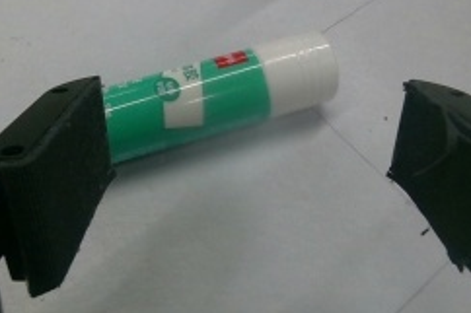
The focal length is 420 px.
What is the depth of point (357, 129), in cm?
15.3
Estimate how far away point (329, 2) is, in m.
0.184
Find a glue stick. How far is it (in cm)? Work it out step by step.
Pixel: (217, 94)
Endpoints: (209, 59), (229, 128)
Apparent span = √((229 − 209)² + (128 − 59)²) = 72 px
Real span ≈ 2.3 cm
Distance = focal length × real span ÷ apparent span = 420 × 2.3 ÷ 72 = 13.4 cm
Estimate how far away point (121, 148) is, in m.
0.131
